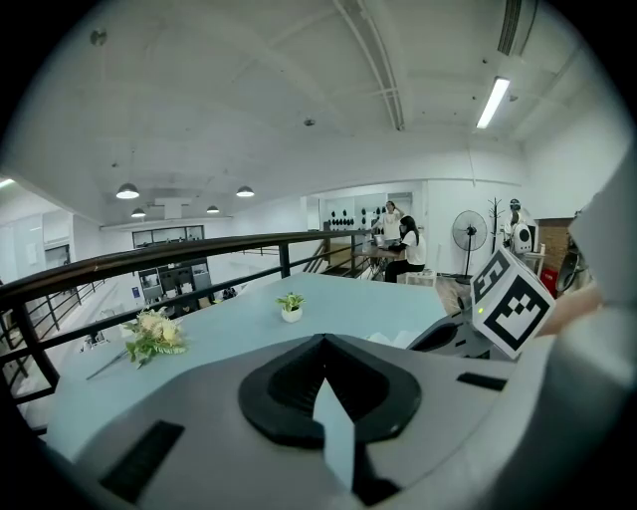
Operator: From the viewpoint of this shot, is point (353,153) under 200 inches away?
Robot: Yes
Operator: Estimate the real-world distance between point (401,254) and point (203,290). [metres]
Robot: Approximately 2.32 metres
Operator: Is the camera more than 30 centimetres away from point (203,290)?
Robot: Yes
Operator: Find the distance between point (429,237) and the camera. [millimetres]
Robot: Approximately 2835 millimetres
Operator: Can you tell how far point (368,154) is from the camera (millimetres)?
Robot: Approximately 3035 millimetres
